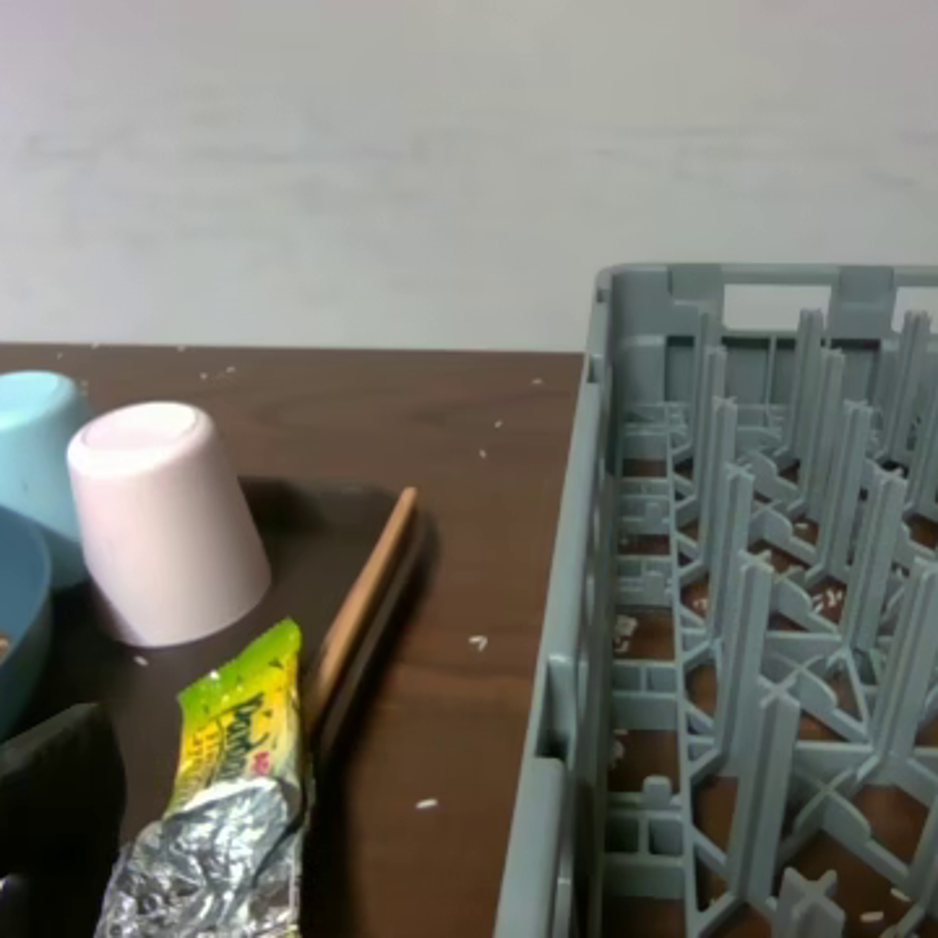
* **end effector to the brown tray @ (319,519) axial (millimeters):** 308
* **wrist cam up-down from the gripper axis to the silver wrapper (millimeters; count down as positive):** 132
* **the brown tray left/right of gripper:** left
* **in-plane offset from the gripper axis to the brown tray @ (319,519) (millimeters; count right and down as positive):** (-126, 133)
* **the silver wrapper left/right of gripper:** left
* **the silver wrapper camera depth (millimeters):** 239
